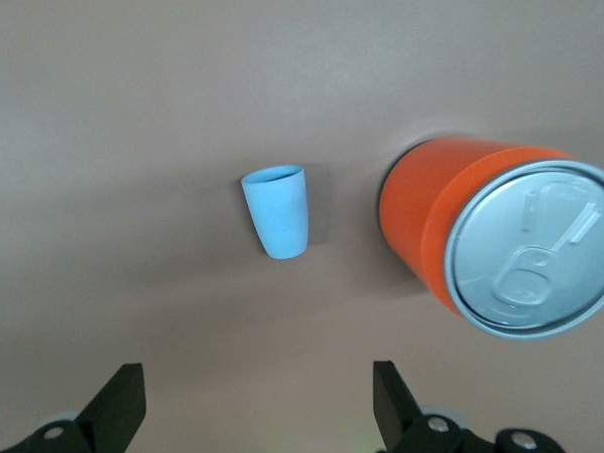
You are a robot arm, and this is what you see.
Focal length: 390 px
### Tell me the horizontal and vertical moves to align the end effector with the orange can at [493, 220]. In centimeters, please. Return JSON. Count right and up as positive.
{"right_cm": 18.9, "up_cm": 4.6}

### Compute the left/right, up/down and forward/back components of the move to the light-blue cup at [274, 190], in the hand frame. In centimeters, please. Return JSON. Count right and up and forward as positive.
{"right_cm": 0.2, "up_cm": 6.8, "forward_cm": 29.6}

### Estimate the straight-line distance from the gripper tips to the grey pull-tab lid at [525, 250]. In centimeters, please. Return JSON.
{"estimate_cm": 27.9}

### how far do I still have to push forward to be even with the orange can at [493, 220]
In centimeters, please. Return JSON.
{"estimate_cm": 16.8}

